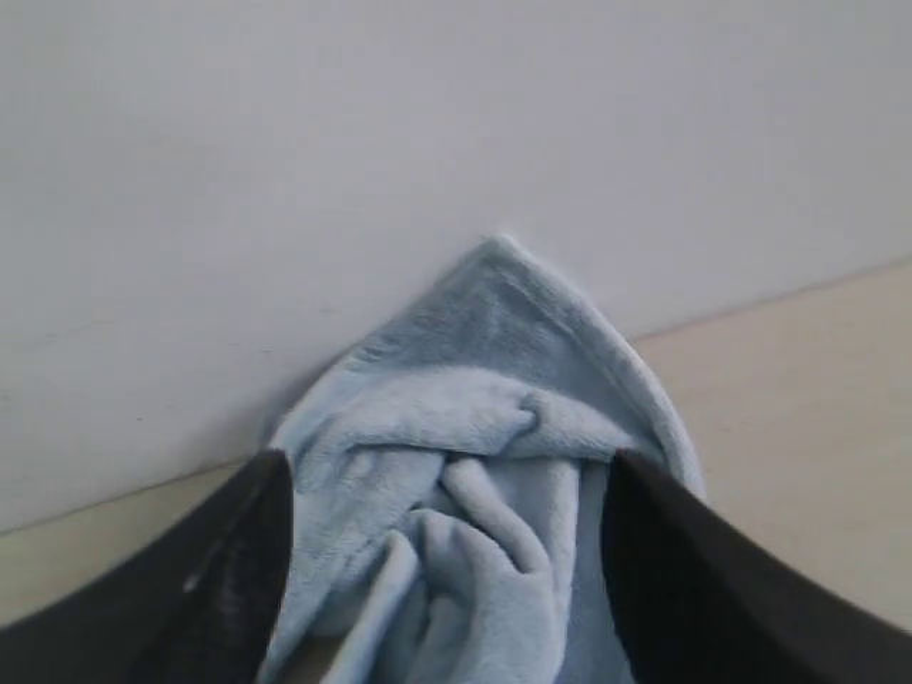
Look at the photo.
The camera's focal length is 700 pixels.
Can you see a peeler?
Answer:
Nope
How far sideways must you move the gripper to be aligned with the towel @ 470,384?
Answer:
Right by 15 mm
